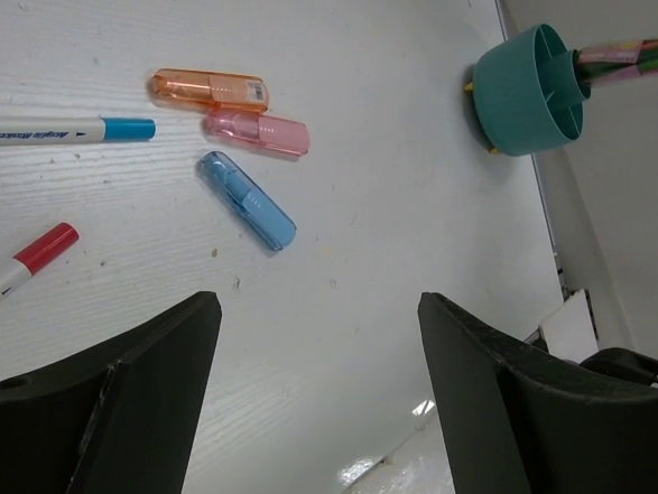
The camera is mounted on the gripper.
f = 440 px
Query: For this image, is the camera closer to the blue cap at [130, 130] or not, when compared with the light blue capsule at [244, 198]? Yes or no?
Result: yes
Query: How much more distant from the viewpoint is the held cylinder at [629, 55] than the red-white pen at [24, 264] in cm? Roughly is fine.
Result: 24 cm
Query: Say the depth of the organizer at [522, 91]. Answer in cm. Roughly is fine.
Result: 50 cm
